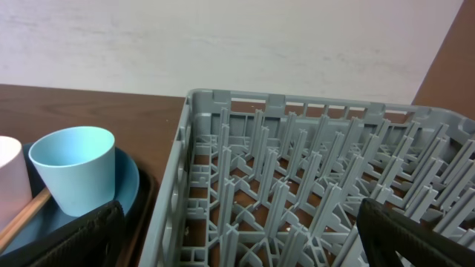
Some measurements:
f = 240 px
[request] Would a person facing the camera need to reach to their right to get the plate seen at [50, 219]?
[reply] Yes.
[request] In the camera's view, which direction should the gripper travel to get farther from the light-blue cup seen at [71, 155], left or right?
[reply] Right.
